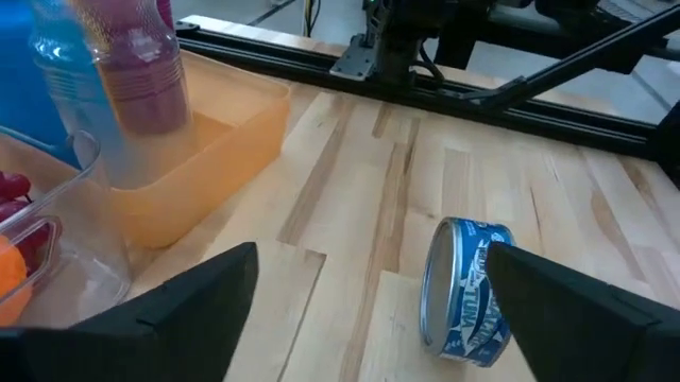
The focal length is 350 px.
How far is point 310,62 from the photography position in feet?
1.69

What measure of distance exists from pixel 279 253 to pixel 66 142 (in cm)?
15.4

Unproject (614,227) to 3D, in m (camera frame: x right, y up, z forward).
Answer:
(0.265, -0.033, 0.332)

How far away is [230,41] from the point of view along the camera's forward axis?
52.9 centimetres

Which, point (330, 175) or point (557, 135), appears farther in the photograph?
point (557, 135)

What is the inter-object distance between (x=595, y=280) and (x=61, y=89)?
0.25 metres

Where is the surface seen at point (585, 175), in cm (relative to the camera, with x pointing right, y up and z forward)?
(28.1, 2.2, 39.5)

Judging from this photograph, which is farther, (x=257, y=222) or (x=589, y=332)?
(x=257, y=222)

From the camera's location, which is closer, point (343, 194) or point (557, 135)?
point (343, 194)

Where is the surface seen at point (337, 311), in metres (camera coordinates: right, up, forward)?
(-0.004, -0.079, 0.233)

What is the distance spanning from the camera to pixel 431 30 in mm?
425

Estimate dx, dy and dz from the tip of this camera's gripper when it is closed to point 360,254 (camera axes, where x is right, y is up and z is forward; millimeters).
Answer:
(4, -28, 163)

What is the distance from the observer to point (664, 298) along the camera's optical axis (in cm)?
27.4

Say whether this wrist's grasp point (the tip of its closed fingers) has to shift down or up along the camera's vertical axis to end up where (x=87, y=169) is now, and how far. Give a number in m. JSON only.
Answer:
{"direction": "up", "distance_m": 0.031}

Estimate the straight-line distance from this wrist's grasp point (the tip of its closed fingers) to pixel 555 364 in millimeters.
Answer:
54

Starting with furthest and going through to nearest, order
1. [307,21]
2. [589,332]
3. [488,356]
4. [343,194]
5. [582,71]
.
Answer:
[307,21], [582,71], [343,194], [488,356], [589,332]

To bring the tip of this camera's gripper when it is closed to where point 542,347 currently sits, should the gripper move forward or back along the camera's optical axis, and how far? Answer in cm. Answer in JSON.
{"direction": "back", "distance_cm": 2.7}

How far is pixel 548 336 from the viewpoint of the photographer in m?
0.08

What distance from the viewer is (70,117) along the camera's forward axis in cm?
19.9

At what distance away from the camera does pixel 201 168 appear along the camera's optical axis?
0.24 m

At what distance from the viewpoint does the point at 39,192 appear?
8.97 inches

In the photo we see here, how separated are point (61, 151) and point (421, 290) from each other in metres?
0.26

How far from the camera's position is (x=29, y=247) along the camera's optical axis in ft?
0.48

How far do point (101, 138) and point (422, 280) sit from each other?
0.758 ft

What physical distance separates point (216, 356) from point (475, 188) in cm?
32.2

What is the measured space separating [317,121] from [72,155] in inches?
9.78

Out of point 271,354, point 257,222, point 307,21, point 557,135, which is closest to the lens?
point 271,354
